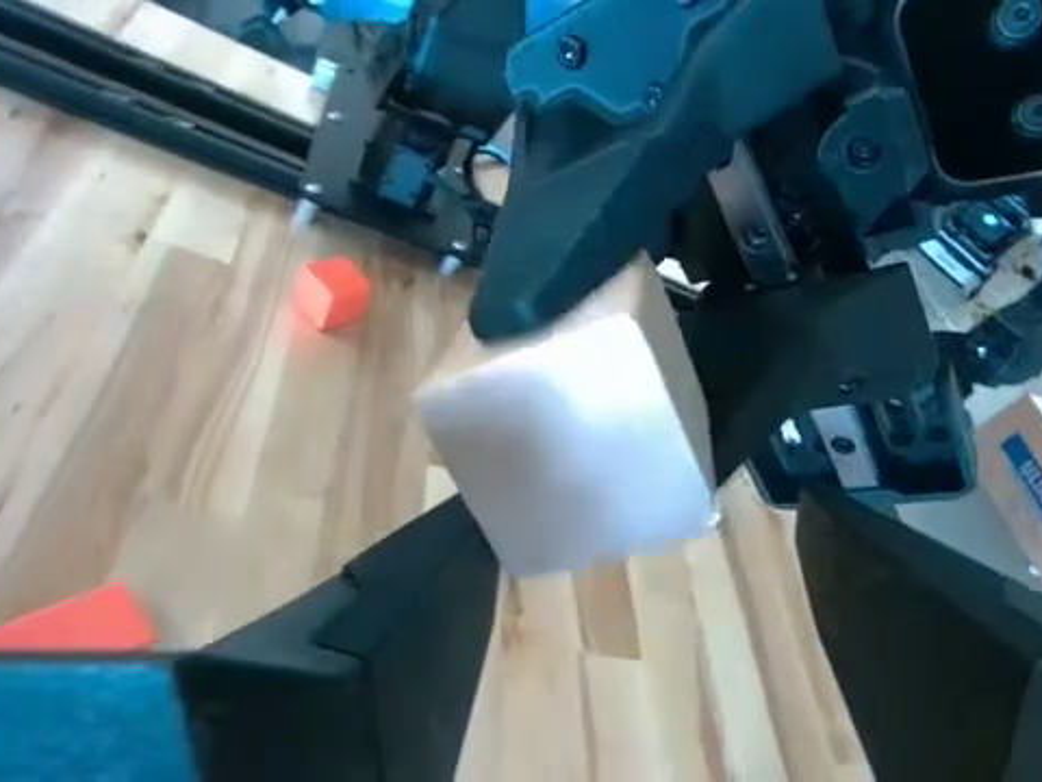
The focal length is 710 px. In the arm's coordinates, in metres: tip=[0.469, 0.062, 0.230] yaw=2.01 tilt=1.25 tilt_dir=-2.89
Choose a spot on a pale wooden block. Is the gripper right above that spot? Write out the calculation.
Pale wooden block: at (576, 435)
Where the gripper would land: (665, 520)
Gap right in the picture ≈ -0.021 m
Gap up in the picture ≈ -0.001 m
Picture right, in the arm's axes = (cos(yaw), sin(yaw)) = (cos(2.01), sin(2.01)) = (-0.425, 0.905)
Picture up, in the arm's axes = (-sin(yaw), cos(yaw)) = (-0.905, -0.425)
Move = gap right × picture right + gap up × picture up = -0.021 × (-0.425, 0.905) + (-0.001) × (-0.905, -0.425) = (0.010, -0.019) m
Target = tip + move = (0.469, 0.062) + (0.010, -0.019) = (0.479, 0.043) m
Length of the move = √(0.010² + (-0.019)²) = 0.021 m
Lined up (within 0.02 m)? 0.021 ≥ 0.02, so no
